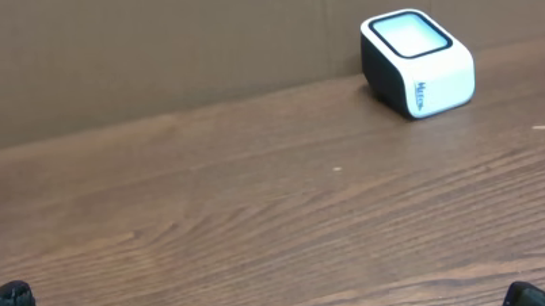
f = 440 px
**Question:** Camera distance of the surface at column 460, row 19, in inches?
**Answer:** Approx. 24.4 inches.

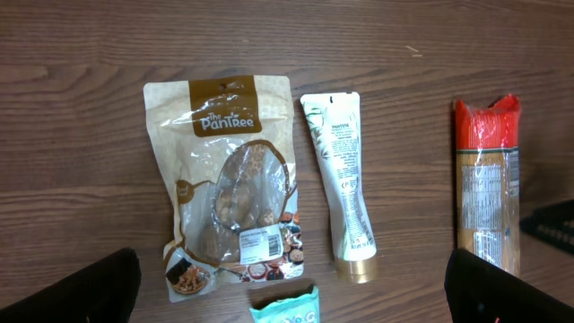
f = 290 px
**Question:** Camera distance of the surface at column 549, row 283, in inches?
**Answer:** Approx. 16.8 inches.

